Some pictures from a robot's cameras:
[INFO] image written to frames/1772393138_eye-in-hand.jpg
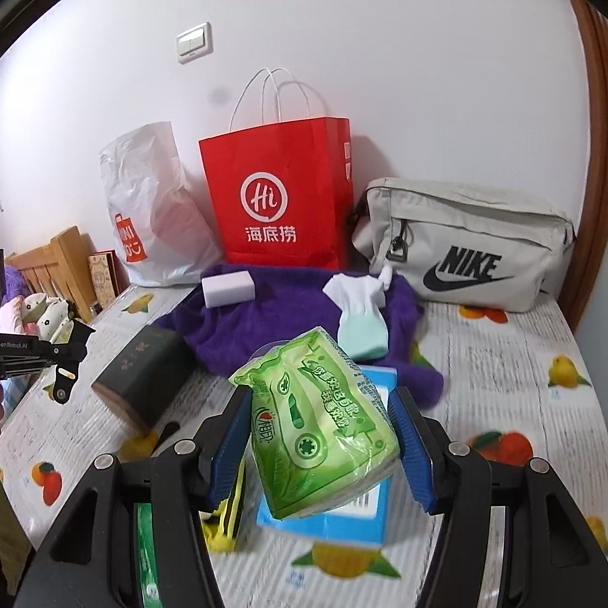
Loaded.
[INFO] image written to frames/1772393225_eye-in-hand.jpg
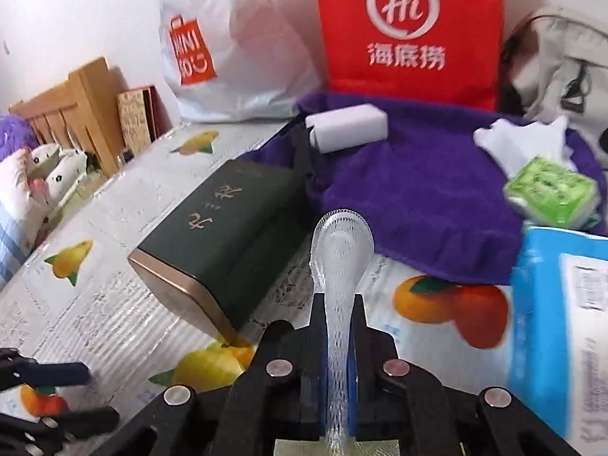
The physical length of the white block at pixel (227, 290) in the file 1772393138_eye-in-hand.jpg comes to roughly 8.2 centimeters.
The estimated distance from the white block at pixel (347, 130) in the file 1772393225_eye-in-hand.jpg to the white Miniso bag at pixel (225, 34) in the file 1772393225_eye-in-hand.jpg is 19.8 centimeters.
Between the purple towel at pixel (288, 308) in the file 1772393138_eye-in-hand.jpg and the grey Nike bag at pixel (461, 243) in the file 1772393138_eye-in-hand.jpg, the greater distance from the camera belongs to the purple towel.
